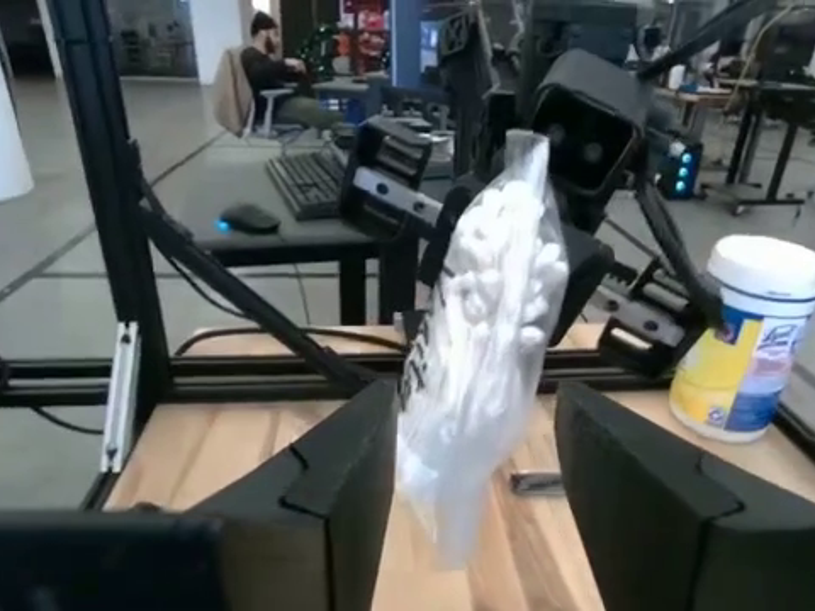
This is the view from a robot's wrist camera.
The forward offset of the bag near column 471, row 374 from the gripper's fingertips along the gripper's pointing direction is 1 in.
